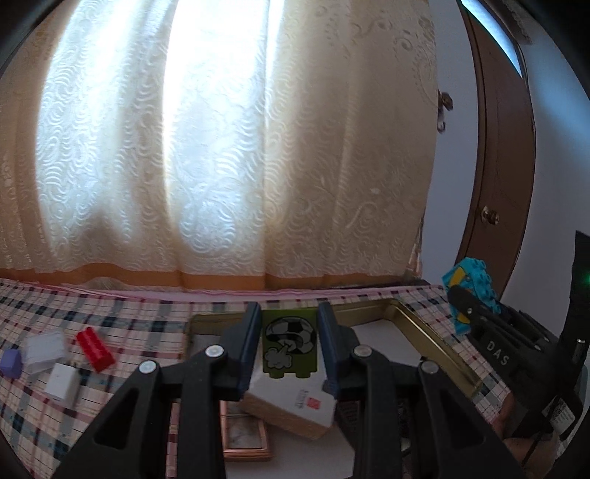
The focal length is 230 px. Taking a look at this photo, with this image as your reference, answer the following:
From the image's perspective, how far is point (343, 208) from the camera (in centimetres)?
35.1

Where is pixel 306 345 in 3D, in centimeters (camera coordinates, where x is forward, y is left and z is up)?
(11.1, -0.9, -4.9)

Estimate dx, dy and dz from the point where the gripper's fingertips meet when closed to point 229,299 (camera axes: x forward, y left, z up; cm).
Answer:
(21.2, 9.3, -4.0)

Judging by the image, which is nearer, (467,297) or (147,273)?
(467,297)

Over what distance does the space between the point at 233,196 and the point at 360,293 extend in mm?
281

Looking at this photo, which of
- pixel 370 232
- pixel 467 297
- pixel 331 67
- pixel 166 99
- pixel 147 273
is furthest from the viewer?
pixel 370 232

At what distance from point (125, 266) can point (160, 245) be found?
87 millimetres

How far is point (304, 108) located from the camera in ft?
0.908

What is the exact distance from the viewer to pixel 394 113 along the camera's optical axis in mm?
287

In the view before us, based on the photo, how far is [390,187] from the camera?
0.351m

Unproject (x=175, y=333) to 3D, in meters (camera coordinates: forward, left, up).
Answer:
(0.257, 0.149, -0.107)

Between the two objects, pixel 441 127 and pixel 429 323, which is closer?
pixel 429 323

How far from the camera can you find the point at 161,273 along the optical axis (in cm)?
32.7

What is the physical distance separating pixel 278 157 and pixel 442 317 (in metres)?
0.406

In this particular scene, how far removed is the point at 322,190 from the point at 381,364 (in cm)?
29.5

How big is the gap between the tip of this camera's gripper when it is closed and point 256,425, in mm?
112

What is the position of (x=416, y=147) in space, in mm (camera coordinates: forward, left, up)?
(327, -230, 188)

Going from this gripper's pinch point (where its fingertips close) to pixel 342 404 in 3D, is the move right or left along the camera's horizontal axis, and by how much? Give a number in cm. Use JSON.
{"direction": "right", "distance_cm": 5.0}

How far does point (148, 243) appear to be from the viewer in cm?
29.7

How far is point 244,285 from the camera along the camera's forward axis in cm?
37.1

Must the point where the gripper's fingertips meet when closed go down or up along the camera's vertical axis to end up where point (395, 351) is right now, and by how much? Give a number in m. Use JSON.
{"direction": "down", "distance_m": 0.098}

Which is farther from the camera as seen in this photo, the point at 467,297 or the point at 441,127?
the point at 441,127

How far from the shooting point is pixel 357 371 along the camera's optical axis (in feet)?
0.235

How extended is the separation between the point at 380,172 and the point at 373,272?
20.3 centimetres

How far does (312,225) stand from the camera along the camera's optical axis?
0.354 m

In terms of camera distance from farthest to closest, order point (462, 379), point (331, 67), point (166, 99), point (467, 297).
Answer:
point (331, 67)
point (166, 99)
point (462, 379)
point (467, 297)

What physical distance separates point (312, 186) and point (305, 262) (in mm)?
127
